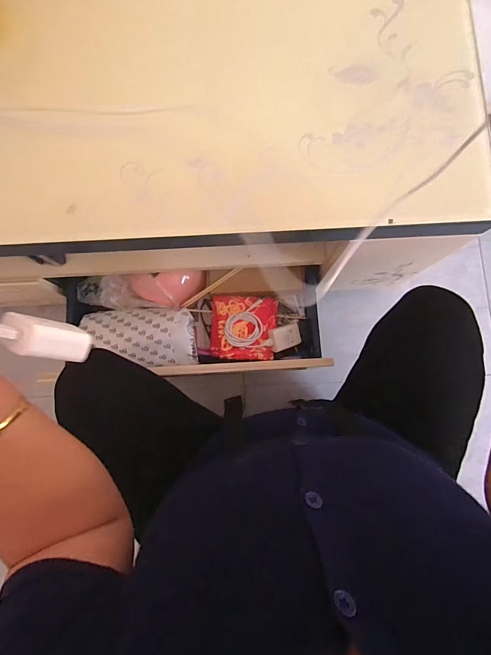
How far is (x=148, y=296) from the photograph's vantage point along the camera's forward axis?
2.191ft

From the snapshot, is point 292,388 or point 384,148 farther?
point 292,388

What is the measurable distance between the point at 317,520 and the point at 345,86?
55.2 cm

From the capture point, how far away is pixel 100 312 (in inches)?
25.93

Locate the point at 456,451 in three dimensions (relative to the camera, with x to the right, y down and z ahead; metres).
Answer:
(0.296, 0.174, 0.485)

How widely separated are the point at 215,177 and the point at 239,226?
2.89 inches

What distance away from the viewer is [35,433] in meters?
0.277

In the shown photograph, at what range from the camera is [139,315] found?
64.6cm

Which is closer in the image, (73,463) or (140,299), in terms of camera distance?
(73,463)

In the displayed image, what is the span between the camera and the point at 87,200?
0.439m

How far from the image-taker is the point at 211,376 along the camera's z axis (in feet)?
2.547

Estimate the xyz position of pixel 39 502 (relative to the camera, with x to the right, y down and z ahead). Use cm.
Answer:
(-17.1, 14.6, 28.6)

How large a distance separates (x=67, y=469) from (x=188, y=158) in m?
0.391

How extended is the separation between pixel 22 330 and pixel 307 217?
39.5 cm

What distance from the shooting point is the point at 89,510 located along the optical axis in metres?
0.309

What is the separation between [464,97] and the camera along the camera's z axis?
465mm

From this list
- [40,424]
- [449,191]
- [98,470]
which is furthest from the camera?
[449,191]

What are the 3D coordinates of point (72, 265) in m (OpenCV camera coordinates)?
(-0.310, -0.112, 0.619)

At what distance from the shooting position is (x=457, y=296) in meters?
0.517

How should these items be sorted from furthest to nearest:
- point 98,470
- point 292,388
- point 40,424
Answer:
point 292,388, point 98,470, point 40,424

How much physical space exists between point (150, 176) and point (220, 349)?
33.3cm

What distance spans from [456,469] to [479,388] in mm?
118

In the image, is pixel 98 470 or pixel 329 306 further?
pixel 329 306
